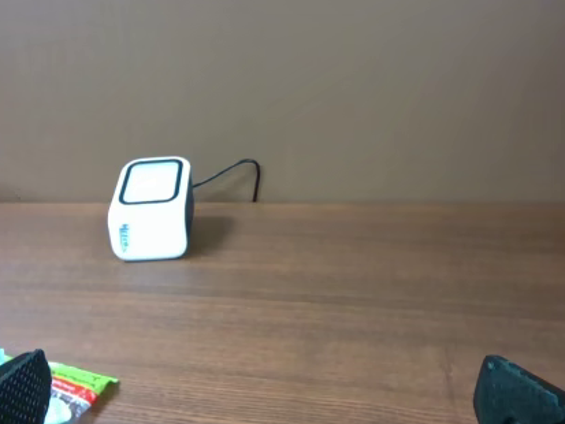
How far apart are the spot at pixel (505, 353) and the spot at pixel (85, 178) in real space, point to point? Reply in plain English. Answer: It's about 60.1 cm.
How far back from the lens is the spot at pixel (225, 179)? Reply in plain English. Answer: Close to 64.7 cm.
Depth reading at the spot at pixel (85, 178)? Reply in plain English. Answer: Maybe 67.5 cm.
